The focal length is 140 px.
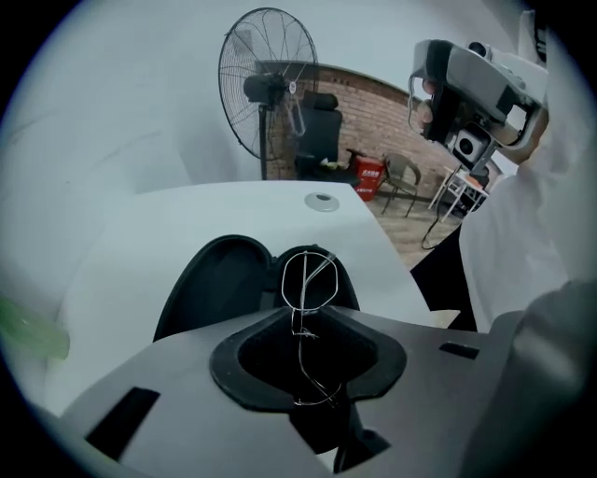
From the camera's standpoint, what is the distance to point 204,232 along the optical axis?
20.0 centimetres

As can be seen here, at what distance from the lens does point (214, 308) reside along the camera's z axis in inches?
5.47

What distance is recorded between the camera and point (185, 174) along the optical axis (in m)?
0.49

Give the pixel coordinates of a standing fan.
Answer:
(265, 84)

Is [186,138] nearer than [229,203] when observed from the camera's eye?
No

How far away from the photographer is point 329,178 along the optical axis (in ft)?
3.89

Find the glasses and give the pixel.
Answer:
[307,277]

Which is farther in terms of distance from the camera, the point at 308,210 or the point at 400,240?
the point at 400,240

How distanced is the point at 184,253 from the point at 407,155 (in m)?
2.37

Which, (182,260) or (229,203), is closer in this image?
(182,260)

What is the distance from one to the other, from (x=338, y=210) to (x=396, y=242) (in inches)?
56.03

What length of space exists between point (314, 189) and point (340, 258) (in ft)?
0.62

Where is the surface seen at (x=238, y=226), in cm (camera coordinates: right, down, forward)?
(-10.0, -1.9, 21.5)

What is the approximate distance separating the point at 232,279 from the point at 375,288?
0.567 feet

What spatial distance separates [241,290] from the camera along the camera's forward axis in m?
0.15

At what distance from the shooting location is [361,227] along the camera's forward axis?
0.23 m

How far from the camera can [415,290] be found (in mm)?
154

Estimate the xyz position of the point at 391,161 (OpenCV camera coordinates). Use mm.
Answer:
(1152, -985, 1476)

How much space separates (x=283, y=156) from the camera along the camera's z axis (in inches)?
58.87
